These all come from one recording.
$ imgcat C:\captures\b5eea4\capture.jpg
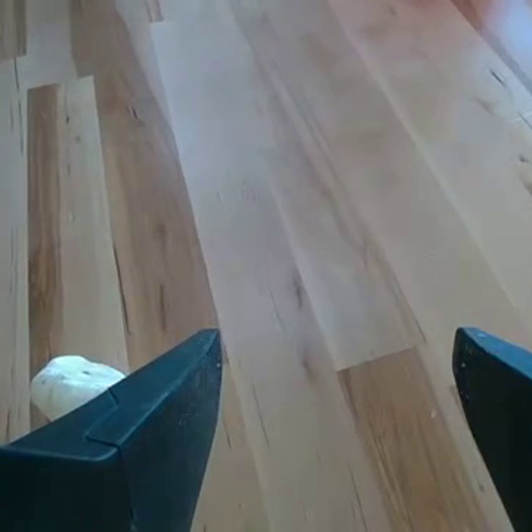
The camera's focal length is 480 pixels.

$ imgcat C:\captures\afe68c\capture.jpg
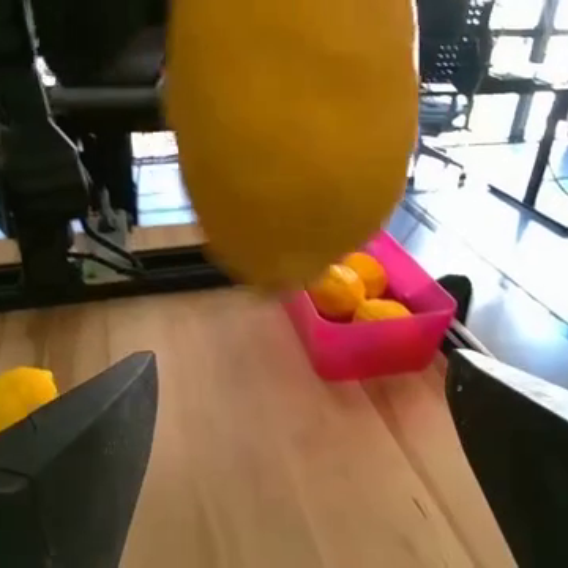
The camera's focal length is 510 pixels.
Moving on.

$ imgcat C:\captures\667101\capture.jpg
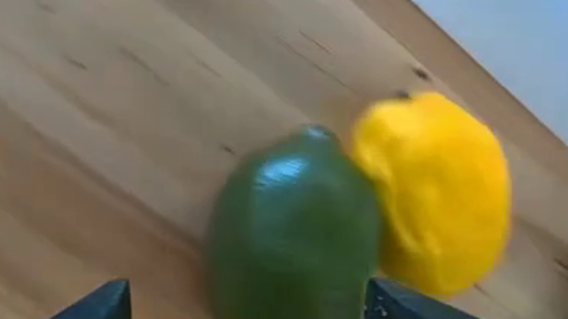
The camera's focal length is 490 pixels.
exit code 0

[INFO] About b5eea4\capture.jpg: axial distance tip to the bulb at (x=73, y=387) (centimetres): 6
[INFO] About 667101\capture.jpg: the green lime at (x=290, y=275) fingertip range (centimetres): 3
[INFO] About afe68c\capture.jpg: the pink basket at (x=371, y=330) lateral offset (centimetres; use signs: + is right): +8
